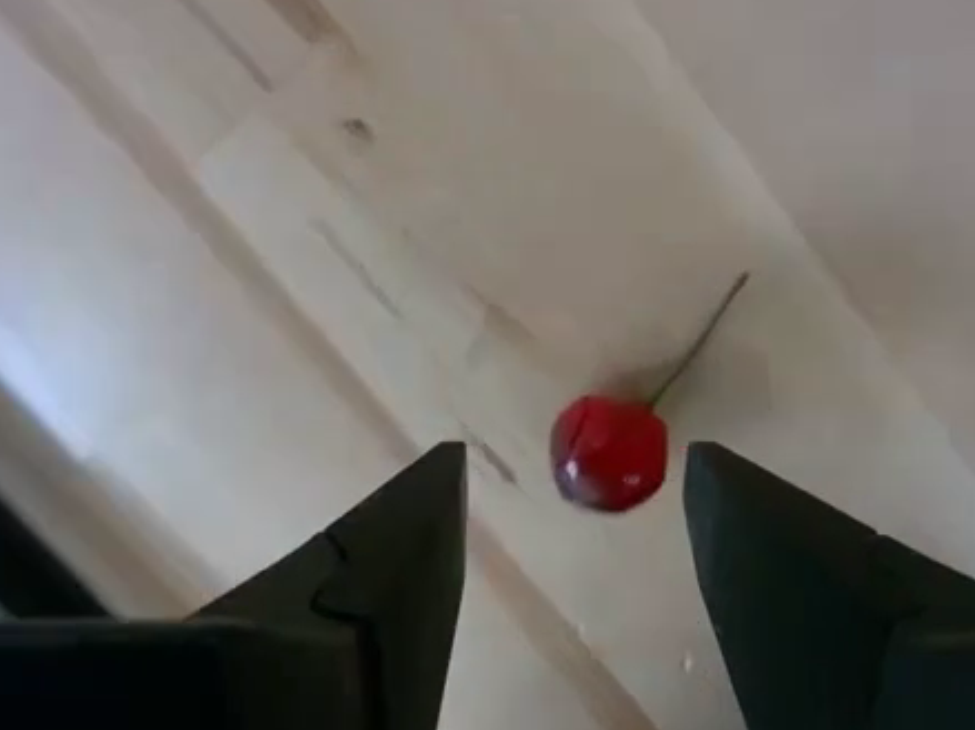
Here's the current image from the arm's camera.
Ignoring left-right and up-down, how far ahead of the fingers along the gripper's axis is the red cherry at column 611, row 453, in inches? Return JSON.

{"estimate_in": 0.9}

